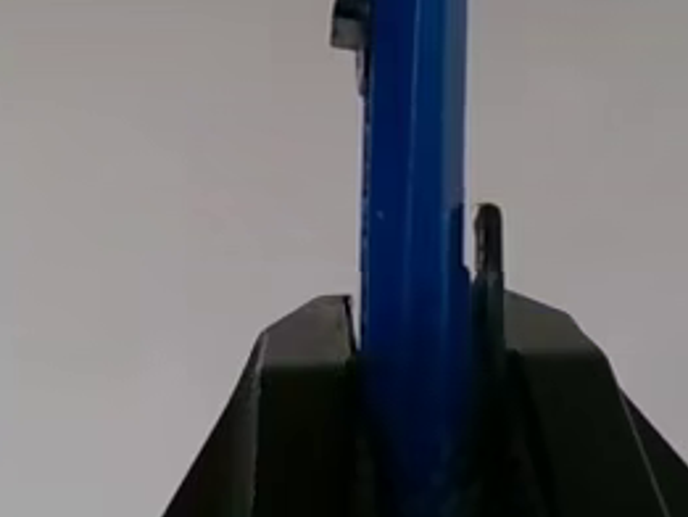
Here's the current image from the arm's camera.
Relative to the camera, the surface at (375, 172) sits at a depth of 78 mm.
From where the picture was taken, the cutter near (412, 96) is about 77 mm away.
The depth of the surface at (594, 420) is 72 mm.
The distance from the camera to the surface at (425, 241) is 75 mm.
